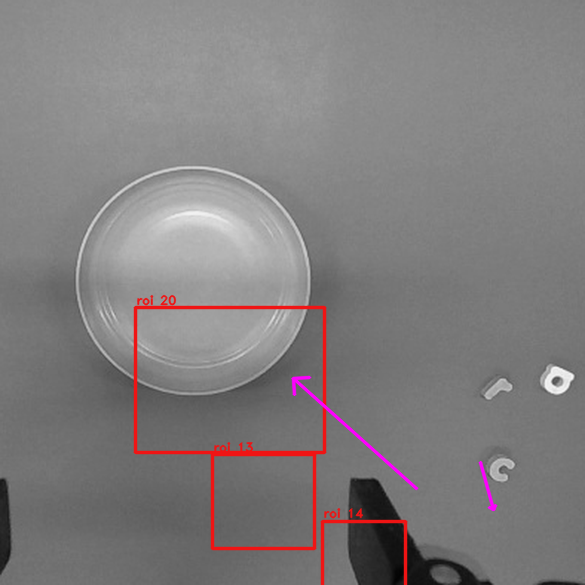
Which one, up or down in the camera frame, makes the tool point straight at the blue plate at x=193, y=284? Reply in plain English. Up, as the camera sees it.
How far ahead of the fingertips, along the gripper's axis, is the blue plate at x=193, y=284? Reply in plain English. I'd say 34.5 cm.
